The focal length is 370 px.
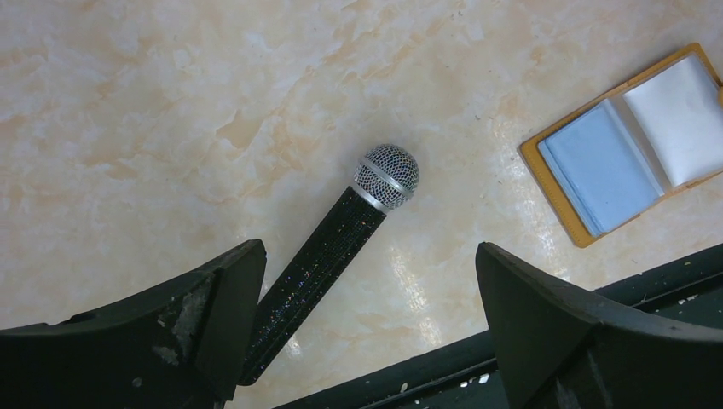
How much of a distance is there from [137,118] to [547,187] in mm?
358

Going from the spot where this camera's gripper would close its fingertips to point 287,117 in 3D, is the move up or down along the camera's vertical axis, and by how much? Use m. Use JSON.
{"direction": "up", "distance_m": 0.094}

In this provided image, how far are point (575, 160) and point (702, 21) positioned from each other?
155mm

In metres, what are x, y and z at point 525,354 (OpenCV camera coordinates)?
(0.044, 0.041, 0.101)

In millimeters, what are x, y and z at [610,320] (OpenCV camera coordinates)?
(48, 23, 72)

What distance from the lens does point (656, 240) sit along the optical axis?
1.033ft

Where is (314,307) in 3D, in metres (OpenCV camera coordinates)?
(-0.044, 0.084, 0.302)

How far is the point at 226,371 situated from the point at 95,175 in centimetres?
30.1

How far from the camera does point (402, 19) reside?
308mm

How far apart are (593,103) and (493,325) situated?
0.869 feet

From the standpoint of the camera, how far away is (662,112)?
0.959 ft

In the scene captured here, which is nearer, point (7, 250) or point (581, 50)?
point (581, 50)

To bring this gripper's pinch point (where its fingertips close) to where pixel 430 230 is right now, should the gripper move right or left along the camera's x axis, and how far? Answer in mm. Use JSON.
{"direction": "right", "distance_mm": 55}

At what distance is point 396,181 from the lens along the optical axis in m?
0.267

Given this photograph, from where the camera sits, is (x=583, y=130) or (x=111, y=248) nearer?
(x=583, y=130)

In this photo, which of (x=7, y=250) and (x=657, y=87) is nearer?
(x=657, y=87)

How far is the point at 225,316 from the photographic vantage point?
0.110 meters

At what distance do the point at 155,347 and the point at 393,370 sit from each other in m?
0.291

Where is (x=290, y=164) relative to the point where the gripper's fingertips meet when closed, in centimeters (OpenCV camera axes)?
(-6.7, -5.4, 16.9)

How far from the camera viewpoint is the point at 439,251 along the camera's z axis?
12.61 inches

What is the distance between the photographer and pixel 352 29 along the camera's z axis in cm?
31.0

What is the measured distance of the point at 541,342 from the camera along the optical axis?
9.2 centimetres

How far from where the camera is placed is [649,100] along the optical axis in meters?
0.293

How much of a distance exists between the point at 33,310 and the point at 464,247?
39.4 cm

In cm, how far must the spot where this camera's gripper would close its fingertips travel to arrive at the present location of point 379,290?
18.4
